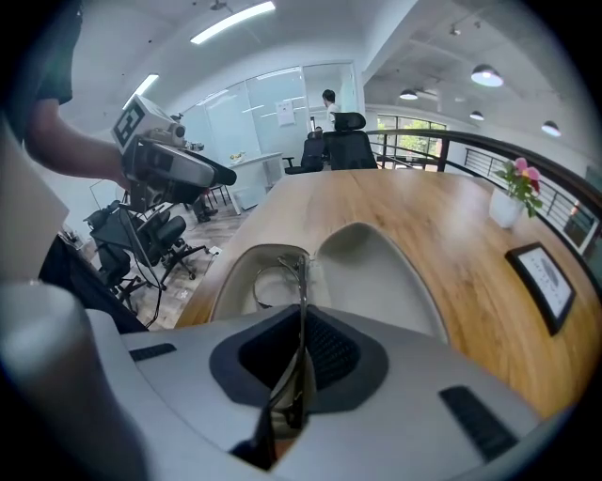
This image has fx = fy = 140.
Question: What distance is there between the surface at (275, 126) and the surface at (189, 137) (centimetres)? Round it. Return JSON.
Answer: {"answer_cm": 227}

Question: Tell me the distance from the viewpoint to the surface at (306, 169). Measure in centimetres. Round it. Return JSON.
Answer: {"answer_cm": 214}

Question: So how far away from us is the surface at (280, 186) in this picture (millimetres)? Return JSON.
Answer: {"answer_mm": 447}

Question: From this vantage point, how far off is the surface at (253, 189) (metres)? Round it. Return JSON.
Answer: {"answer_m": 2.27}

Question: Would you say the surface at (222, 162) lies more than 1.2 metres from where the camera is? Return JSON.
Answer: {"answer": true}

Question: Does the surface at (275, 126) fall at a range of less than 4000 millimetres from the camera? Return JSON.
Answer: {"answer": true}

